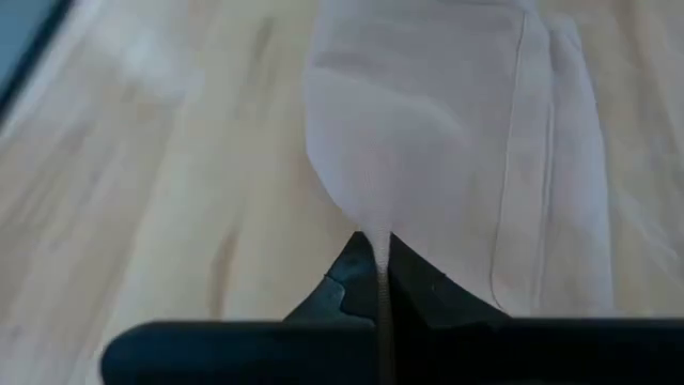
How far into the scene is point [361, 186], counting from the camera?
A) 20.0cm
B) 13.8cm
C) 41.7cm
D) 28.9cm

B

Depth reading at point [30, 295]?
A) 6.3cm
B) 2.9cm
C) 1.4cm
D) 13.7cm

D

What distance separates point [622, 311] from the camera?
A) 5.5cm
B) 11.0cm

B

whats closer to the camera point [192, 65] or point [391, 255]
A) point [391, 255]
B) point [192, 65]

A

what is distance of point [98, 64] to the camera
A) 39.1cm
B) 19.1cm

B

